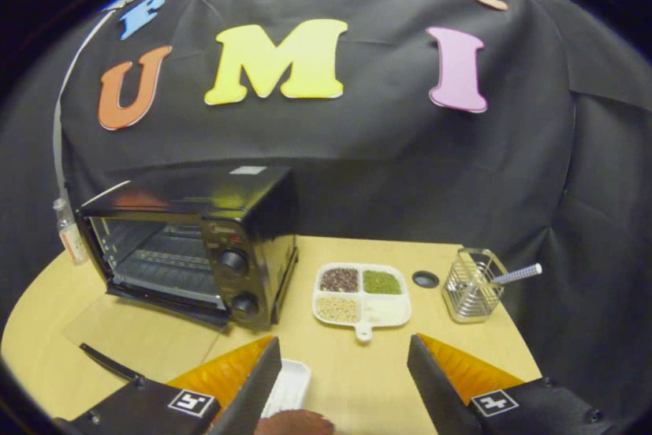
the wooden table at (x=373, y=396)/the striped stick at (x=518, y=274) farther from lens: striped stick
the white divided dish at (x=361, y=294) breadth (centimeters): 16.1
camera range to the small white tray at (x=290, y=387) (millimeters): 244
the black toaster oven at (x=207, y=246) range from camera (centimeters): 25.3
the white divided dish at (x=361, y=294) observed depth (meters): 0.406
